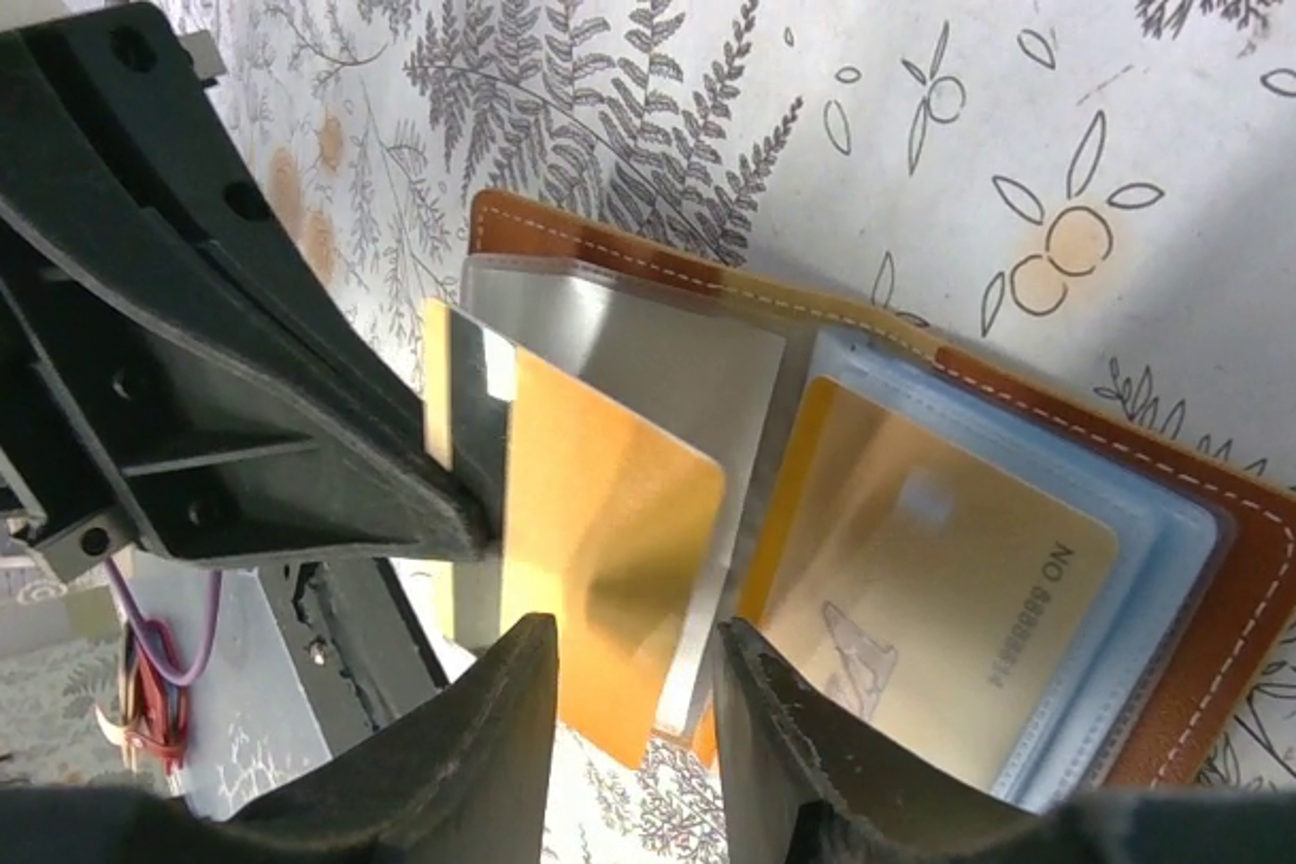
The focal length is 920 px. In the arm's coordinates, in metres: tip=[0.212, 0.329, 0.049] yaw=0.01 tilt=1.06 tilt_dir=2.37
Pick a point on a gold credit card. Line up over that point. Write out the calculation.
Gold credit card: at (926, 575)
Where the gripper would land: (638, 633)
Offset right in the picture ≈ 0.032 m
Offset up in the picture ≈ 0.011 m
Picture right, in the arm's axes = (cos(yaw), sin(yaw)) = (cos(0.01), sin(0.01)) = (1.000, 0.010)
Picture up, in the arm's axes = (-sin(yaw), cos(yaw)) = (-0.010, 1.000)
Move = offset right * picture right + offset up * picture up = 0.032 * (1.000, 0.010) + 0.011 * (-0.010, 1.000) = (0.032, 0.011) m
New position = tip + move = (0.212, 0.329) + (0.032, 0.011) = (0.244, 0.340) m
Length of the move = sqrt(0.032^2 + 0.011^2) = 0.034 m
Already lined up (within 0.02 m)? 0.034 >= 0.02, so no
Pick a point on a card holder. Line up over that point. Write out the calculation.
Card holder: at (1277, 530)
Where the gripper would land: (638, 633)
Offset right in the picture ≈ 0.075 m
Offset up in the picture ≈ 0.024 m
Picture right, in the arm's axes = (cos(yaw), sin(yaw)) = (cos(0.01), sin(0.01)) = (1.000, 0.010)
Picture up, in the arm's axes = (-sin(yaw), cos(yaw)) = (-0.010, 1.000)
Move = offset right * picture right + offset up * picture up = 0.075 * (1.000, 0.010) + 0.024 * (-0.010, 1.000) = (0.075, 0.025) m
New position = tip + move = (0.212, 0.329) + (0.075, 0.025) = (0.287, 0.354) m
Length of the move = sqrt(0.075^2 + 0.025^2) = 0.079 m
Already lined up (within 0.02 m)? 0.079 >= 0.02, so no
